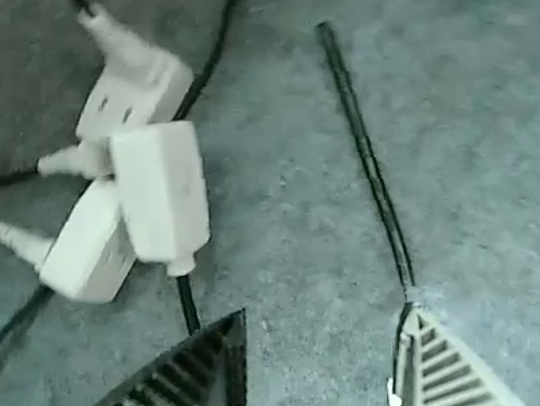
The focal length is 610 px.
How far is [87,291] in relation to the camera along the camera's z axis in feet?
0.76

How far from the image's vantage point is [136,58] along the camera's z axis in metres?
0.24

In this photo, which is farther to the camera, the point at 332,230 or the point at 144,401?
the point at 332,230

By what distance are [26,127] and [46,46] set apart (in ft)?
0.12

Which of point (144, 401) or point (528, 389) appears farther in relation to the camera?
point (528, 389)

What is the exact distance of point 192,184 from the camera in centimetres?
22.5

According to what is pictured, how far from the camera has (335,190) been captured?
0.24 m

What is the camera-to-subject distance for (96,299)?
24.1 cm

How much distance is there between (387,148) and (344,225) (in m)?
0.03

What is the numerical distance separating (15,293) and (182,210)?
3.83 inches

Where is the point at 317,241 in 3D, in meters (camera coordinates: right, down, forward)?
(0.019, 0.015, 0.235)

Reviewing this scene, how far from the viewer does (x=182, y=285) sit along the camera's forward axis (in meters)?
0.24

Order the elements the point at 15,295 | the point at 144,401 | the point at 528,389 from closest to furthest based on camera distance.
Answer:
the point at 144,401
the point at 528,389
the point at 15,295

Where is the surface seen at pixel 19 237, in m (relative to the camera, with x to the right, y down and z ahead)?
(-0.105, 0.014, 0.255)

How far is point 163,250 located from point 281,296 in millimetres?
49

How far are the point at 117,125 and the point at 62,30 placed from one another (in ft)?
0.21

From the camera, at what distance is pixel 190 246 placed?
0.731 feet

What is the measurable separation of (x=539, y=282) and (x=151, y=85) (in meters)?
0.17

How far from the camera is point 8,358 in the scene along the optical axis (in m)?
0.26

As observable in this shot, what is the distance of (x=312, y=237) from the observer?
0.773 ft

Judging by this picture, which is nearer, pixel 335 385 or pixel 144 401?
pixel 144 401

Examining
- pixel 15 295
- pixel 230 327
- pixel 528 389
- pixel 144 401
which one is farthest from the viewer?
pixel 15 295

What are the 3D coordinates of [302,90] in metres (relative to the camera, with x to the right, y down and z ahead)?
(0.013, -0.045, 0.248)
